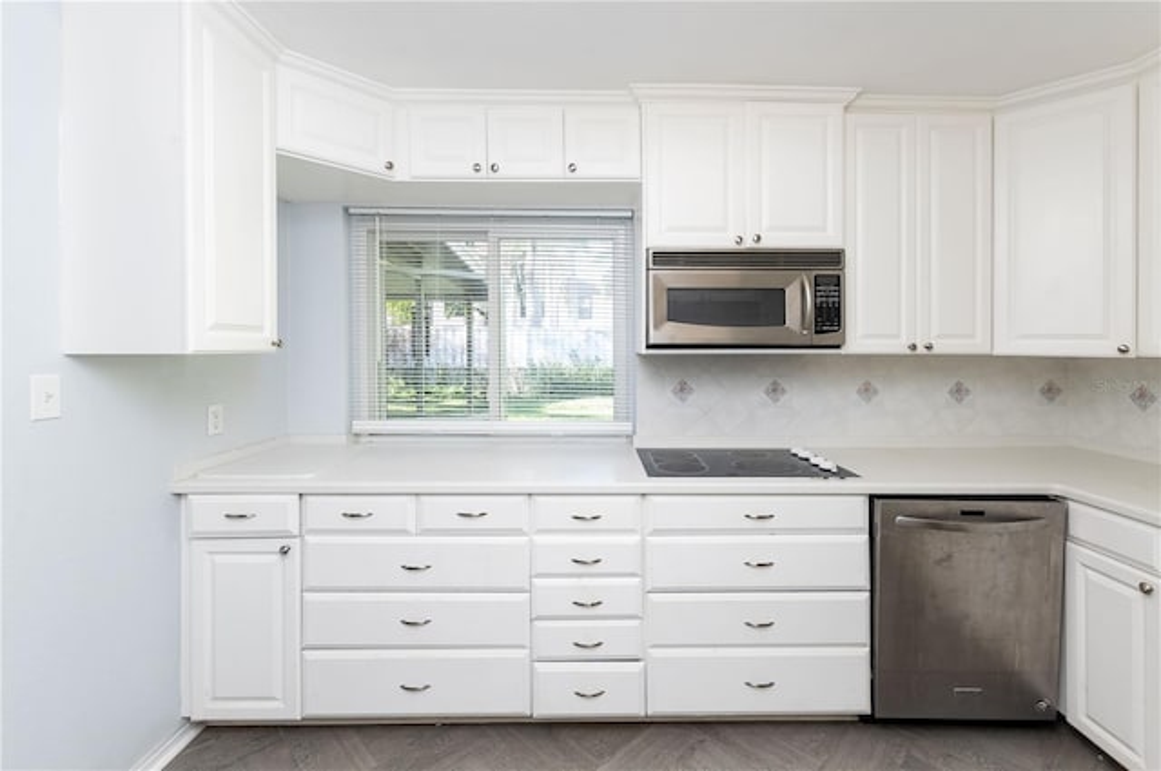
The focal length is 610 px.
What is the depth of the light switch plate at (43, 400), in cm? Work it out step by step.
Endpoints: (45, 374), (45, 420)
Real span ≈ 11.9 cm
Apparent span = 420 - 374 = 46 px
Distance = focal length · real span / apparent span = 610 · 11.9 / 46 = 157.8 cm
